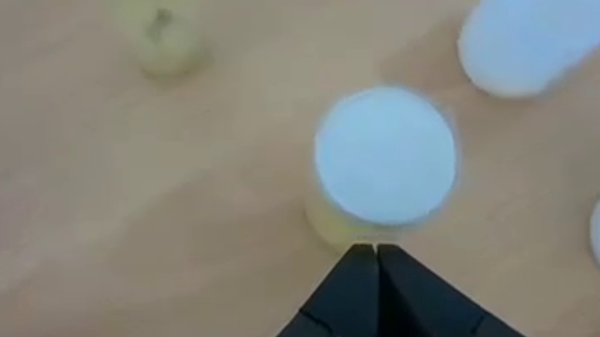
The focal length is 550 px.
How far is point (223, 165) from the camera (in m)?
0.16
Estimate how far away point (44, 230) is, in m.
0.15
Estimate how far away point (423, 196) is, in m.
0.10
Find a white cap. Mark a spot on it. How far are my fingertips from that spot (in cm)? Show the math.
Where the fingertips would meet: pixel (374, 275), depth ≈ 11.0 cm
White cap: pixel (381, 162), depth ≈ 10.0 cm
Ahead = object depth - fingertip depth = 10.0 - 11.0 = -1.0 cm
Right of the fingertips ≈ 0.1 cm
Down from the fingertips ≈ -2.2 cm
Distance = √(ahead² + right² + down²) = √((-1.0)² + 0.1² + (-2.2)²) = 2.4 cm
